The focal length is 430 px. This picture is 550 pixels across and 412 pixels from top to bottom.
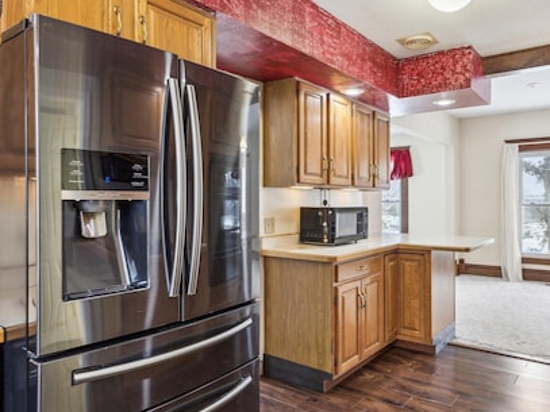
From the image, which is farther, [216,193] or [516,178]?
[516,178]

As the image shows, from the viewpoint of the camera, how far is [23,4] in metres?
1.51

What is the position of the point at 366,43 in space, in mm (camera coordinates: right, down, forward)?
(703, -1216, 3216)

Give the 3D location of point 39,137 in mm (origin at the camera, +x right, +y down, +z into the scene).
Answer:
(-631, -183, 1248)

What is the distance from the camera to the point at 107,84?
1368 mm

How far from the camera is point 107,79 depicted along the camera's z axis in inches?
53.9

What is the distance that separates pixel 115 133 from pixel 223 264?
0.61 meters

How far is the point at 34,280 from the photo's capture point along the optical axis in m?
1.24

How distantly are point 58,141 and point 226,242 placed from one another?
0.67 metres

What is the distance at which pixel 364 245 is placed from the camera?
3359 mm

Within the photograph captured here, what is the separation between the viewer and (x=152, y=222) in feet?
4.78

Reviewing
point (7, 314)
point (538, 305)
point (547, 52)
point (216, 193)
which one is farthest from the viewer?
point (538, 305)

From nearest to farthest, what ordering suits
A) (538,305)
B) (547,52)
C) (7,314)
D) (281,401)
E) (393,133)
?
(7,314) → (281,401) → (547,52) → (538,305) → (393,133)

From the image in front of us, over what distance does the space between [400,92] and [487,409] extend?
2.52m

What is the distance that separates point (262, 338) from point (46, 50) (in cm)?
242

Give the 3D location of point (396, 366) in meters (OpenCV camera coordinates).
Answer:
(0.95, 1.25, 3.15)

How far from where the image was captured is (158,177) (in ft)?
4.82

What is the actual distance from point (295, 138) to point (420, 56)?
1.38 metres

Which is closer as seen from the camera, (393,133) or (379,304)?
(379,304)

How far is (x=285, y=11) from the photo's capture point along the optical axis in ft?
8.20

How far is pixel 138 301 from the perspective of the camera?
1.41 metres

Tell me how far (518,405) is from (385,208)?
16.7 feet

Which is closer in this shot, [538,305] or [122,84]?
[122,84]
